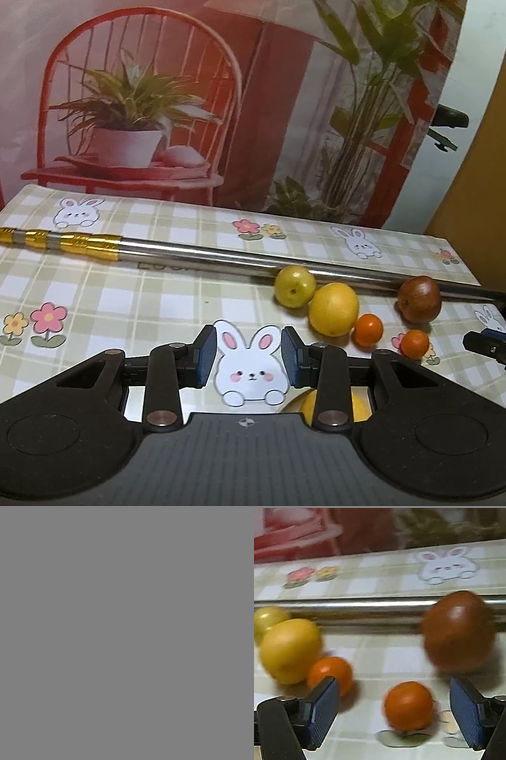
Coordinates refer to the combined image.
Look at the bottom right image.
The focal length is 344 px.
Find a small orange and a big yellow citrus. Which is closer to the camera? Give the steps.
Small orange: pixel (408, 705), depth ≈ 22.8 cm
Big yellow citrus: pixel (291, 651), depth ≈ 27.4 cm
Compare the depths: 22.8 < 27.4
Closer to the camera: small orange
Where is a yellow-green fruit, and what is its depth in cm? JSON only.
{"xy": [268, 619], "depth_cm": 31.6}
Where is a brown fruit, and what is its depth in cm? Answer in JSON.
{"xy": [458, 632], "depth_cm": 24.4}
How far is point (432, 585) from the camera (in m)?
0.386
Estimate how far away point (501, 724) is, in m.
0.081
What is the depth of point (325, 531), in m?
0.681
